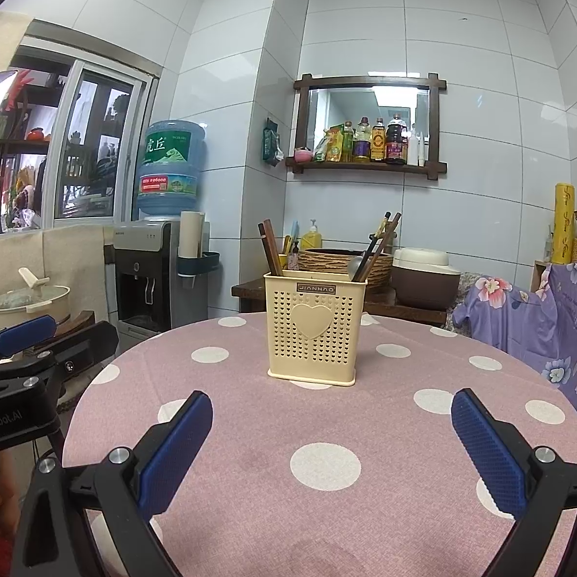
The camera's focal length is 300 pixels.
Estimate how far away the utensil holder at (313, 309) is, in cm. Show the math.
True size ≈ 13.0 cm
Edge pixels: (267, 321), (358, 332)
Apparent size = √((358 − 267)² + (332 − 321)²) = 92 px
Depth = focal length × true size / apparent size = 300 × 13.0 / 92 = 42.4 cm
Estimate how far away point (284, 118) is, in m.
1.269
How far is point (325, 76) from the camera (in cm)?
125.7
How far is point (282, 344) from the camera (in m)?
0.430
